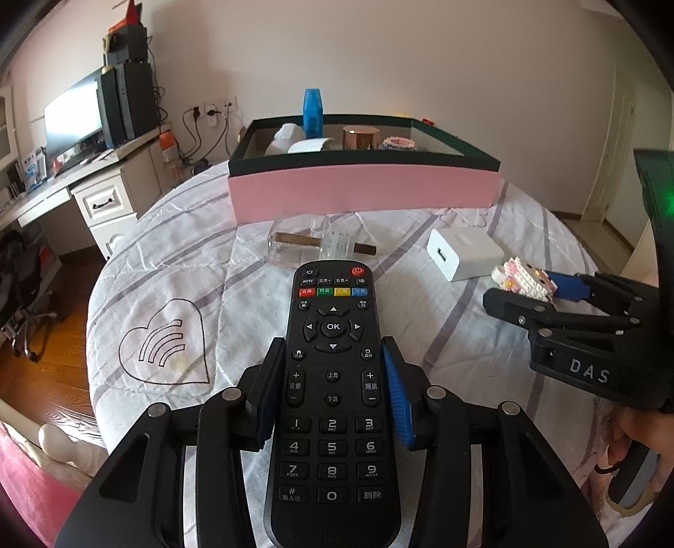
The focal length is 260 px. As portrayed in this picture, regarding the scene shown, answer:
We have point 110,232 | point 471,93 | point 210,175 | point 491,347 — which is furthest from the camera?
point 471,93

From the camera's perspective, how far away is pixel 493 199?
24.7 cm

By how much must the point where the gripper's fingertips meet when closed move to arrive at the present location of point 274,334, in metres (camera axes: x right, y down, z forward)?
(-0.029, -0.004, 0.003)

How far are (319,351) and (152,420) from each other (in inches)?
2.87

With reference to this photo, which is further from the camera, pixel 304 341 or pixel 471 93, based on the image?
pixel 471 93

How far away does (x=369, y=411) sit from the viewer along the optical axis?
8.8 cm

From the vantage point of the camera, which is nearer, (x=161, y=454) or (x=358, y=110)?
(x=161, y=454)

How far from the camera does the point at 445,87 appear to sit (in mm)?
1061

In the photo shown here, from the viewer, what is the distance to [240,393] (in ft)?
0.244

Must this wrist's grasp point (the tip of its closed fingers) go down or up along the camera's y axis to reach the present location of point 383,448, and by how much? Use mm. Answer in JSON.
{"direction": "down", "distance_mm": 26}

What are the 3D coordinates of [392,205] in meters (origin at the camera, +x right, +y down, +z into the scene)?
(0.059, -0.067, 0.235)

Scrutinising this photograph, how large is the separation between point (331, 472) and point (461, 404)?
0.048 m

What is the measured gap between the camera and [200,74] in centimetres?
84.3

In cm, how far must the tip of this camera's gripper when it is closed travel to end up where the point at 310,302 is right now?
2.5

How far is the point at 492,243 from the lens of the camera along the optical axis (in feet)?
0.557

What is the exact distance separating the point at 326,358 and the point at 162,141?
114.8cm

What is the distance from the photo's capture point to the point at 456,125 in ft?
4.039

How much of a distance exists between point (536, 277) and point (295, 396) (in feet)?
0.518

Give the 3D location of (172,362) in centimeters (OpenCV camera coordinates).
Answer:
(-8.5, 4.6, 11.5)

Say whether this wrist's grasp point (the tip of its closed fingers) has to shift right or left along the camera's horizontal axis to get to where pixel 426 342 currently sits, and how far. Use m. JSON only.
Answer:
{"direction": "right", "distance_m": 0.052}

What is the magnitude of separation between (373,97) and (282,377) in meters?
1.403

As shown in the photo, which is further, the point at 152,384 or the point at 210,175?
the point at 210,175

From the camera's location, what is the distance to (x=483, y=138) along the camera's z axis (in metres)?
1.290

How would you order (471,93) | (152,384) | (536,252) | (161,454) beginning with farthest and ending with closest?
1. (471,93)
2. (536,252)
3. (152,384)
4. (161,454)

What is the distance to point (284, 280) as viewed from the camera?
0.539 ft

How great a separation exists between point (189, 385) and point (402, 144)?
37.3cm

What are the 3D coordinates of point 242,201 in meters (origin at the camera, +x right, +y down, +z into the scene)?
(-0.075, -0.064, 0.207)
